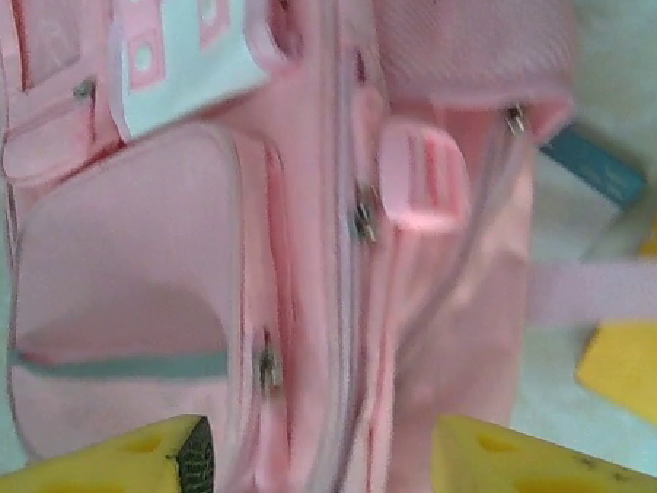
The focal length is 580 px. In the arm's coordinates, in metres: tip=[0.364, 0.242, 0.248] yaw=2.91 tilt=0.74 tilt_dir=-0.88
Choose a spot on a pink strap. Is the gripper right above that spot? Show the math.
Pink strap: pixel (637, 293)
Going straight down, the gripper lands at: (578, 292)
Error right in the picture ≈ 0.022 m
Error up in the picture ≈ 0.001 m
Picture right, in the arm's axes = (cos(yaw), sin(yaw)) = (cos(2.91), sin(2.91)) = (-0.973, 0.230)
Picture up, in the arm's axes = (-sin(yaw), cos(yaw)) = (-0.230, -0.973)
Move = error right × picture right + error up × picture up = 0.022 × (-0.973, 0.230) + 0.001 × (-0.230, -0.973) = (-0.022, 0.004) m
New position = tip + move = (0.364, 0.242) + (-0.022, 0.004) = (0.342, 0.246) m
Length of the move = √((-0.022)² + 0.004²) = 0.022 m
Lined up (within 0.02 m)? 0.022 ≥ 0.02, so no
